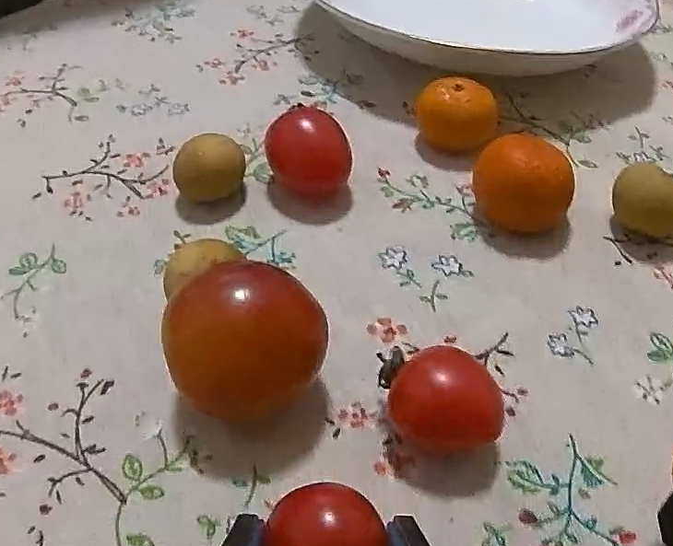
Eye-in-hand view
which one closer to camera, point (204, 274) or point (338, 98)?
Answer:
Point (204, 274)
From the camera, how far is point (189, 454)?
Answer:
18.3 cm
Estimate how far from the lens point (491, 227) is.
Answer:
24.3 cm
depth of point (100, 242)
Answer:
24.0 cm
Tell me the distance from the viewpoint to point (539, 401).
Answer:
19.4 cm
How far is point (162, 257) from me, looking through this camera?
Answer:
23.4 cm
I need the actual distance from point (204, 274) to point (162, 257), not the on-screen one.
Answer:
6.2 cm
